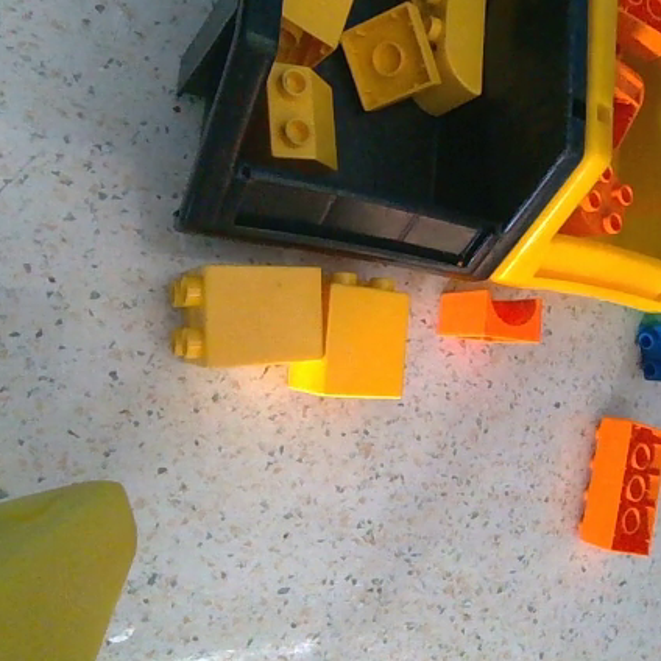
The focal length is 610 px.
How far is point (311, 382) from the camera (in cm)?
20.8
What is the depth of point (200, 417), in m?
0.209
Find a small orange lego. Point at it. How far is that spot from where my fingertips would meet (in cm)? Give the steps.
Where the fingertips would meet: pixel (429, 515), depth ~ 9.3 cm
Small orange lego: pixel (491, 317), depth ~ 24.4 cm
Forward = object depth - fingertip depth = 24.4 - 9.3 = 15.1 cm
Right of the fingertips ~ 2.7 cm
Down from the fingertips ~ -2.4 cm
Straight-line distance = sqrt(forward**2 + right**2 + down**2) = sqrt(15.1**2 + 2.7**2 + (-2.4)**2) = 15.5 cm
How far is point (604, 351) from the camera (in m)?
0.327
